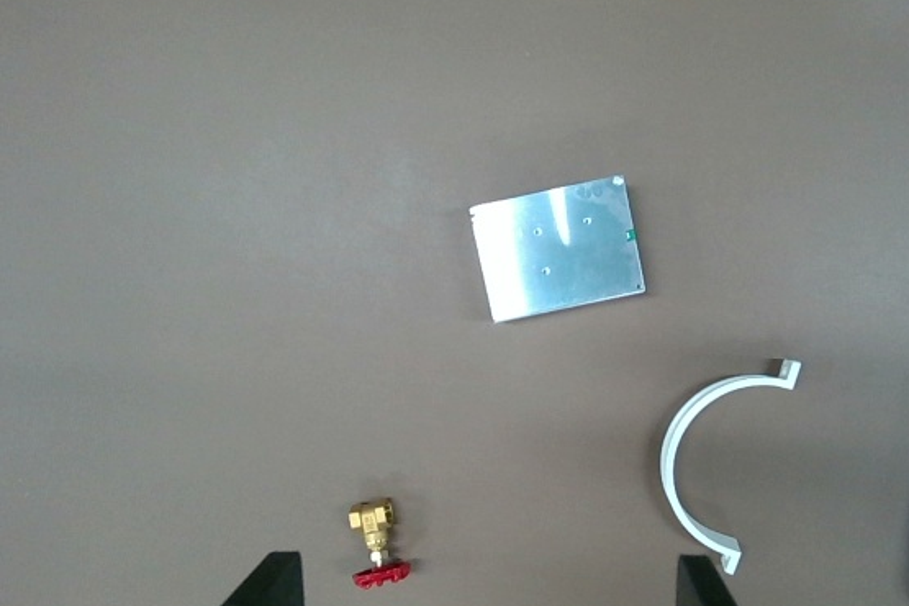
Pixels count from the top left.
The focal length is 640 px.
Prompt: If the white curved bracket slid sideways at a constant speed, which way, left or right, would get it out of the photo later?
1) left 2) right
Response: 1) left

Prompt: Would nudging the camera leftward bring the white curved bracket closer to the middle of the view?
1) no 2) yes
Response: 1) no

